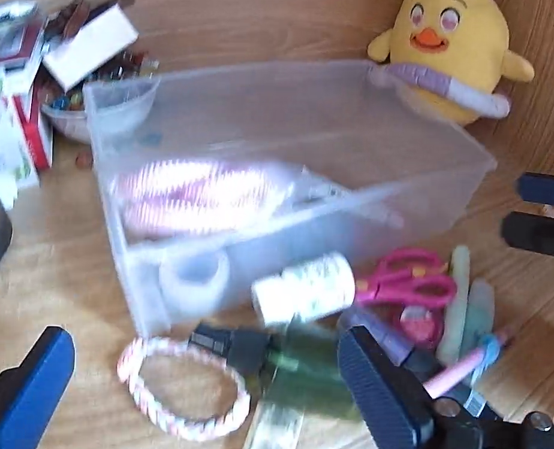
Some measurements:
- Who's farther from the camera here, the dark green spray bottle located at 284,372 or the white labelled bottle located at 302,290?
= white labelled bottle
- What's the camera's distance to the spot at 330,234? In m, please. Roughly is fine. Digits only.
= 0.19
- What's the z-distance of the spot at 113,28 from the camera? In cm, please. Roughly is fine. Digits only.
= 23
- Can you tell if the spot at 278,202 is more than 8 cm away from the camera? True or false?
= True
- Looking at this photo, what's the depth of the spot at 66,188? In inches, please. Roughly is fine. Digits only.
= 10
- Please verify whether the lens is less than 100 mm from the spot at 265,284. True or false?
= False
